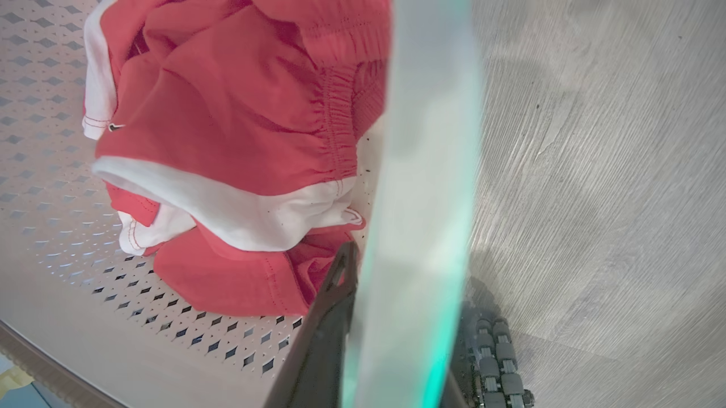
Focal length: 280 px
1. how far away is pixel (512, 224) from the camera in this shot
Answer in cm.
29.9 cm
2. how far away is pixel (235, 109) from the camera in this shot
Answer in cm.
15.0 cm
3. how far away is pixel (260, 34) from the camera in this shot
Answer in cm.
14.1 cm
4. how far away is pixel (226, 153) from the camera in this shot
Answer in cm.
15.0 cm
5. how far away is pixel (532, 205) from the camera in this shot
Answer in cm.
28.5 cm
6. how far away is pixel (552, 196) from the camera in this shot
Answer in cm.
27.2 cm
